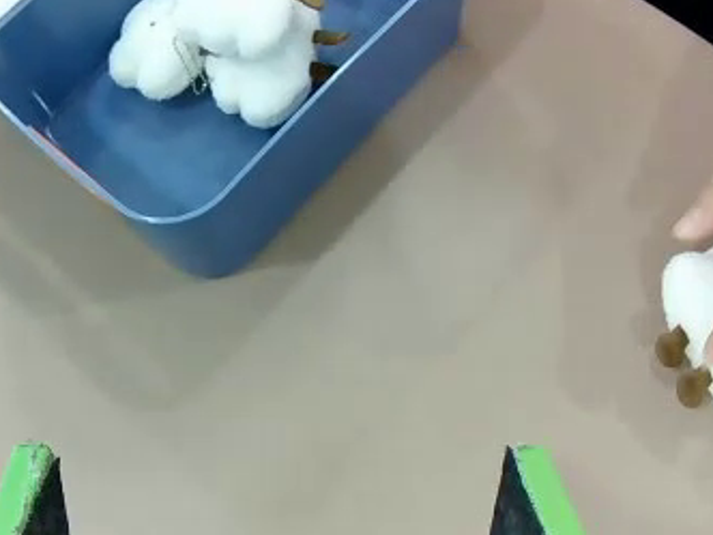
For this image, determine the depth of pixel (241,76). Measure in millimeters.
443

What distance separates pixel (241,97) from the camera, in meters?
0.445

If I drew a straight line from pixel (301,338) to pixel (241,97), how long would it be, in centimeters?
14.5

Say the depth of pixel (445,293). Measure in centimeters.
44.4

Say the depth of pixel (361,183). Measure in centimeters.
47.4

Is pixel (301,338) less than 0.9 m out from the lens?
yes

